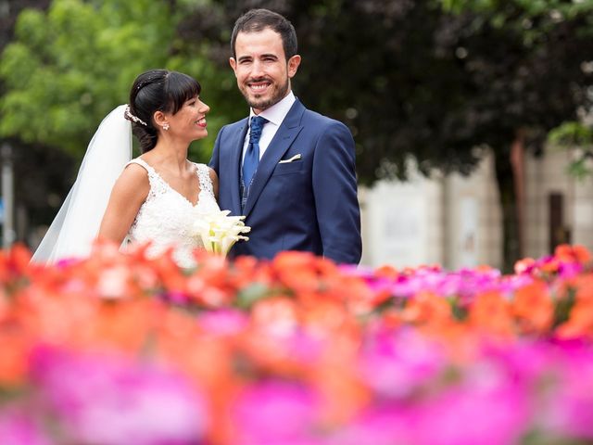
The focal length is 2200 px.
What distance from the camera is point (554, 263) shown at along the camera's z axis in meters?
6.82

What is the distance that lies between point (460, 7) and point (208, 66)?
17.0 m

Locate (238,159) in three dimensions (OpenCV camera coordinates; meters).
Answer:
(-0.27, -0.29, 10.29)

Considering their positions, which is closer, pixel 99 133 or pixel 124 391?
pixel 124 391

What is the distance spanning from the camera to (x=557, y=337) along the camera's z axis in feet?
16.1

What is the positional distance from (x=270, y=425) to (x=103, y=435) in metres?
0.24

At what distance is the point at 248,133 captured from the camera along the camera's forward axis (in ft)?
34.1

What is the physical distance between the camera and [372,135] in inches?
1616

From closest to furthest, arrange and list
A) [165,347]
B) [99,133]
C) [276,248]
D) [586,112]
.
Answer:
[165,347], [276,248], [99,133], [586,112]

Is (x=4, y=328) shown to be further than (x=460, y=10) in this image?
No

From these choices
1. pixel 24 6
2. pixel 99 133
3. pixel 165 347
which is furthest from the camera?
pixel 24 6

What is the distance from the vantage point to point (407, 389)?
3.29 m

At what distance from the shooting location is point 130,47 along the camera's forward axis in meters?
50.7

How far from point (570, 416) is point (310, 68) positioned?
123 feet

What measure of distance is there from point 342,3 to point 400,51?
1.41 metres

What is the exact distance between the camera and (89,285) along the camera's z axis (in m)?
5.08

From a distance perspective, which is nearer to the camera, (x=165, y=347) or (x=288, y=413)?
(x=288, y=413)

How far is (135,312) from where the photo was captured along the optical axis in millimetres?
3623

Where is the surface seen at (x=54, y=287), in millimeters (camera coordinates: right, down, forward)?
(-542, 146, 4928)

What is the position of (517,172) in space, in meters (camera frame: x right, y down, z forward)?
(5.66, -1.27, 56.43)

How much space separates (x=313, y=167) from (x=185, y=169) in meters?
1.50

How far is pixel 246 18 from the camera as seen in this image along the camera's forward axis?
985cm

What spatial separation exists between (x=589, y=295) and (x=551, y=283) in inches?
51.0
